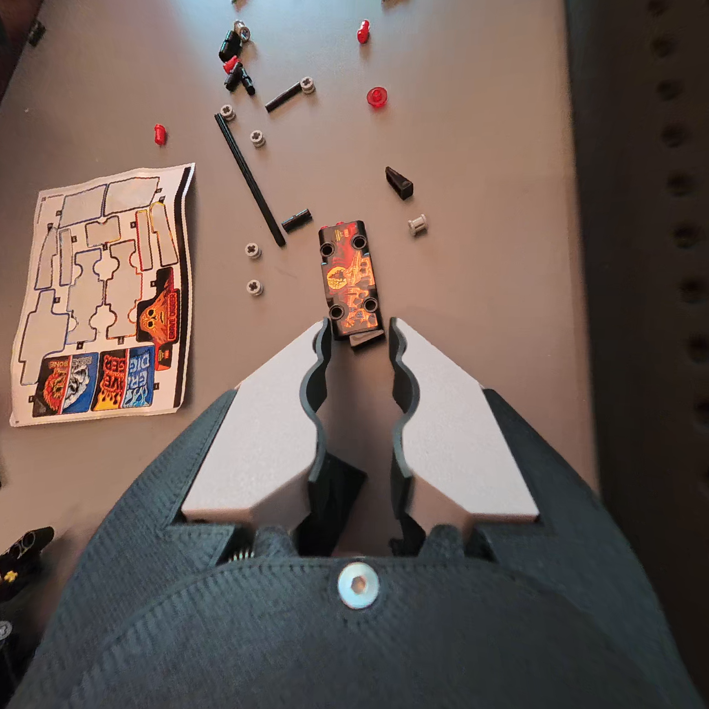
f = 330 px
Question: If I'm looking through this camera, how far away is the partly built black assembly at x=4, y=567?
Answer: Roughly 14.6 centimeters.

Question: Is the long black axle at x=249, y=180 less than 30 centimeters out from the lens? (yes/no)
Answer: Yes.

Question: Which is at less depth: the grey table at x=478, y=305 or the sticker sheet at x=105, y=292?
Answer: The grey table.

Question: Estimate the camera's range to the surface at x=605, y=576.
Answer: Roughly 5.2 centimeters.

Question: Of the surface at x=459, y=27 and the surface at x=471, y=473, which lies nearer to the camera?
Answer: The surface at x=471, y=473.

